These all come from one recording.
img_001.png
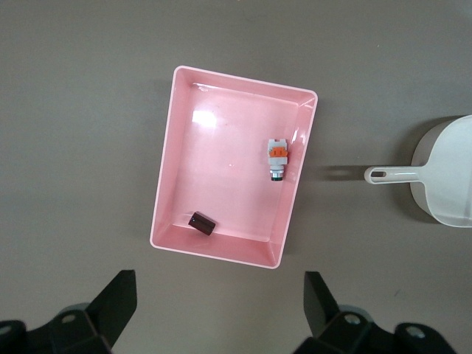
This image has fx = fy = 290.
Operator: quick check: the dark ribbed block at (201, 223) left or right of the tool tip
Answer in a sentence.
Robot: To grasp the dark ribbed block at (201, 223), the jaws have to slide left.
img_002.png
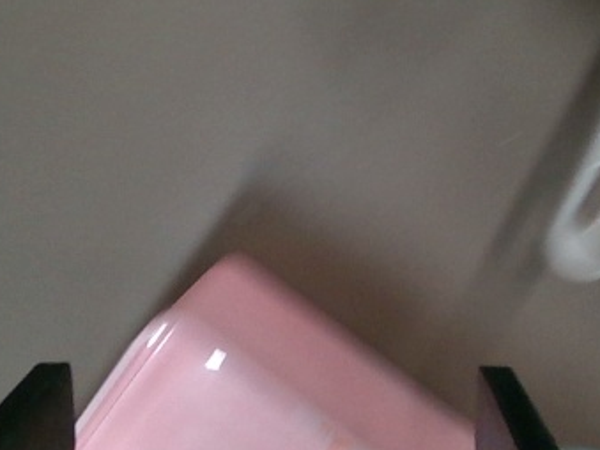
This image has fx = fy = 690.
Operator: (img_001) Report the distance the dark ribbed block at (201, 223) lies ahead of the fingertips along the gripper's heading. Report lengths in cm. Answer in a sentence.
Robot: Along the tool axis, the dark ribbed block at (201, 223) sits beyond the tool tip by 43.0 centimeters.
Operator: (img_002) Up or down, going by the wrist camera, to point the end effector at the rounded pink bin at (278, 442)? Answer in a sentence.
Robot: To point right at the rounded pink bin at (278, 442), the image-frame shift for the gripper is down.
